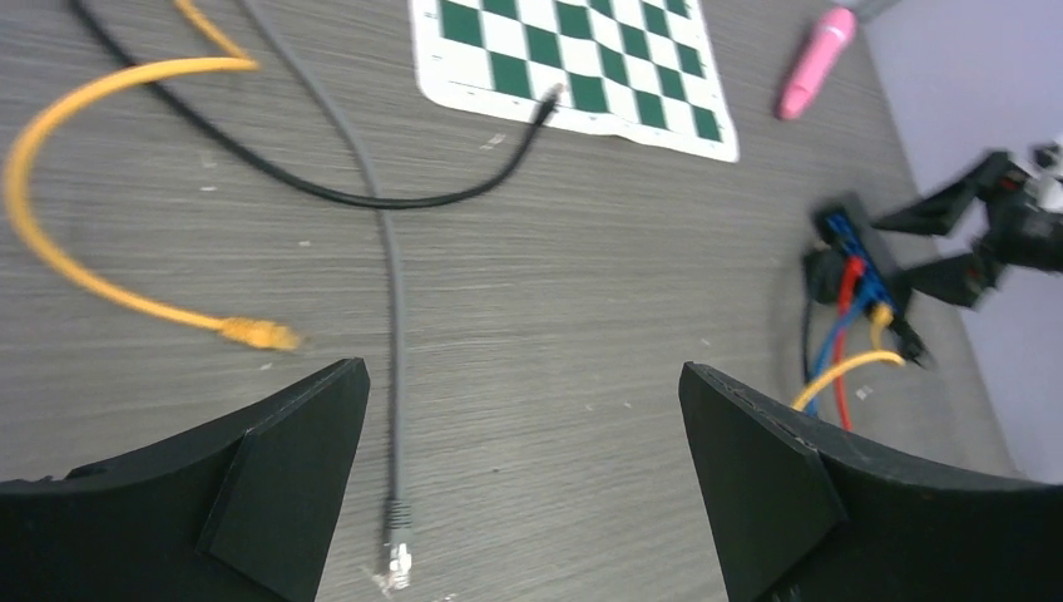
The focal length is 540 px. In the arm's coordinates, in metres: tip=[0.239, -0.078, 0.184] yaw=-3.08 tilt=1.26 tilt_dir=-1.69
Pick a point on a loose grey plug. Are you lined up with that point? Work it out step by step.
Loose grey plug: at (396, 561)
Spot straight below the gripper: (362, 431)
Offset right in the picture ≈ 0.022 m
Offset up in the picture ≈ -0.065 m
Picture right, in the arm's axes = (cos(yaw), sin(yaw)) = (cos(-3.08), sin(-3.08)) = (-0.998, -0.062)
Picture up, in the arm's axes = (-sin(yaw), cos(yaw)) = (0.062, -0.998)
Move = offset right × picture right + offset up × picture up = 0.022 × (-0.998, -0.062) + (-0.065) × (0.062, -0.998) = (-0.026, 0.064) m
New position = tip + move = (0.239, -0.078) + (-0.026, 0.064) = (0.213, -0.014) m
Distance to move = √((-0.026)² + 0.064²) = 0.069 m
Lined up (within 0.02 m)? 0.069 ≥ 0.02, so no
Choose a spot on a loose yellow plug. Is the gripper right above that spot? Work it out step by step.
Loose yellow plug: at (258, 334)
Spot straight below the gripper: (362, 431)
Offset right in the picture ≈ -0.059 m
Offset up in the picture ≈ 0.043 m
Picture right, in the arm's axes = (cos(yaw), sin(yaw)) = (cos(-3.08), sin(-3.08)) = (-0.998, -0.062)
Picture up, in the arm's axes = (-sin(yaw), cos(yaw)) = (0.062, -0.998)
Move = offset right × picture right + offset up × picture up = -0.059 × (-0.998, -0.062) + 0.043 × (0.062, -0.998) = (0.062, -0.039) m
New position = tip + move = (0.239, -0.078) + (0.062, -0.039) = (0.301, -0.117) m
Distance to move = √(0.062² + (-0.039)²) = 0.073 m
Lined up (within 0.02 m)? 0.073 ≥ 0.02, so no
